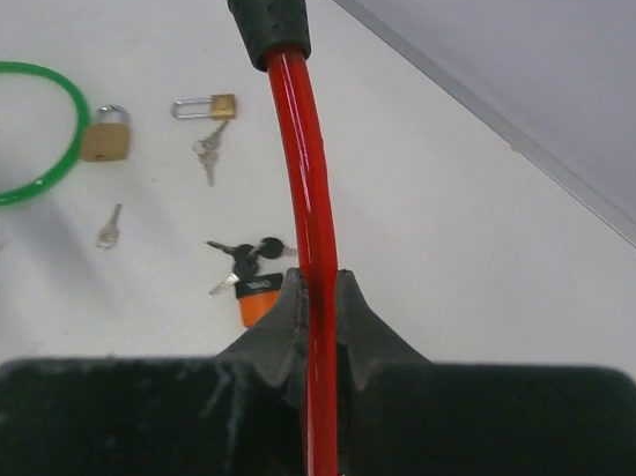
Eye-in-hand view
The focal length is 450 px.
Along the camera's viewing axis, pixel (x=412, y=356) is eight centimetres out.
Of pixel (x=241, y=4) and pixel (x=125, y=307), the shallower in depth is pixel (x=241, y=4).
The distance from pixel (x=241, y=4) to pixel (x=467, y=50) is forty-three centimetres.
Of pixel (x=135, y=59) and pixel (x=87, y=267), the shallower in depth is pixel (x=87, y=267).
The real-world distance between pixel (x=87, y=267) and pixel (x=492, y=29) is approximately forty-seven centimetres.
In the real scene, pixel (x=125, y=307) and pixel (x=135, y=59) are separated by thirty-two centimetres, point to point.
